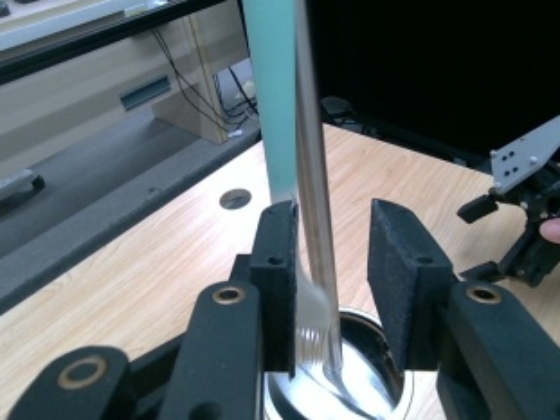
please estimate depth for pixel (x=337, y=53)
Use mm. Its depth is about 1182 millimeters.
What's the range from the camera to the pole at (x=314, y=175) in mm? Somewhere near 214 millimeters.
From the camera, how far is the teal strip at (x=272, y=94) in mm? Estimated at 126 millimeters.
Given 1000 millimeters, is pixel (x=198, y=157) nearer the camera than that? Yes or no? No
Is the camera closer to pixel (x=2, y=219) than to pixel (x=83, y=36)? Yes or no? No
